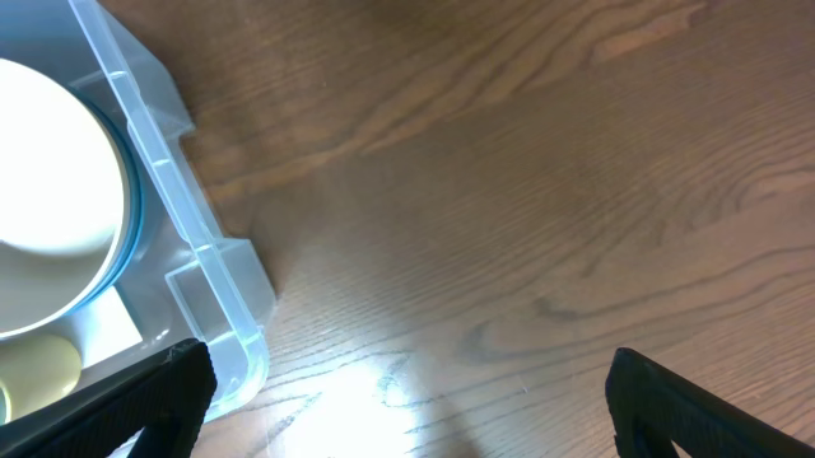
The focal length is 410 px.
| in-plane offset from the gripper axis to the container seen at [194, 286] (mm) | 177 left and 117 down |
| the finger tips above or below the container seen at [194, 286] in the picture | below |
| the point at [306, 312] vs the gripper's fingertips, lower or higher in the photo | higher |
